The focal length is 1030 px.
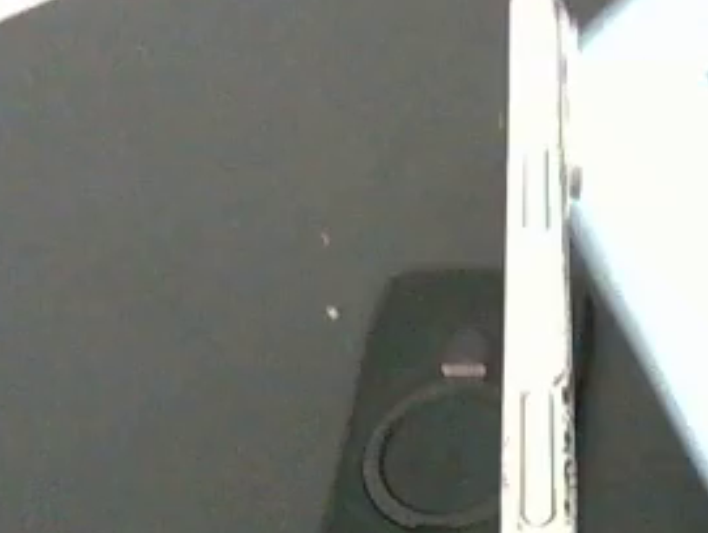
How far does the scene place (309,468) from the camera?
1.125 ft

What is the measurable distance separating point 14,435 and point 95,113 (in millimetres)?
174

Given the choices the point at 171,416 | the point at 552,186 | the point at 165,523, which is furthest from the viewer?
the point at 171,416

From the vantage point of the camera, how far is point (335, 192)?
1.397ft

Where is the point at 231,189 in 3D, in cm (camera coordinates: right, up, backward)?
(-4.9, 3.1, -44.7)

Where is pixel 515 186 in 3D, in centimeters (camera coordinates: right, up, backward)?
(2.0, 1.0, -13.0)

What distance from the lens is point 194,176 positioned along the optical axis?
460mm

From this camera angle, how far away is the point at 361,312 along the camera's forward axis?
1.246ft

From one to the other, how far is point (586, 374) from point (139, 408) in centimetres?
16.3

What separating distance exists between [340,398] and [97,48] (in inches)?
10.55

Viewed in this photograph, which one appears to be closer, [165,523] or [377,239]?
[165,523]

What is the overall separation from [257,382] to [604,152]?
16.9 centimetres

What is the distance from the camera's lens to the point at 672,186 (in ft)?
0.810

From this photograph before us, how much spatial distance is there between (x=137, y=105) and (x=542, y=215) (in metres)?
0.404

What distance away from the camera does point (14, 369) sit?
1.377ft

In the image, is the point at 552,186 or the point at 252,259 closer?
the point at 552,186

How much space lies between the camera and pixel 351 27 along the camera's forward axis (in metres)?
0.493

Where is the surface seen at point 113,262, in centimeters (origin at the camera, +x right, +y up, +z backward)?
(-9.5, 0.0, -44.2)

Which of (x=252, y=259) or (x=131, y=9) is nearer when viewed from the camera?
(x=252, y=259)

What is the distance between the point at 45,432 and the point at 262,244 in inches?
4.20

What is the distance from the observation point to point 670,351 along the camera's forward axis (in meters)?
0.233

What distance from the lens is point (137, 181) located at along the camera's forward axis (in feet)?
1.544

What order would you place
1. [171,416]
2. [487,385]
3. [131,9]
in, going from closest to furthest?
1. [487,385]
2. [171,416]
3. [131,9]
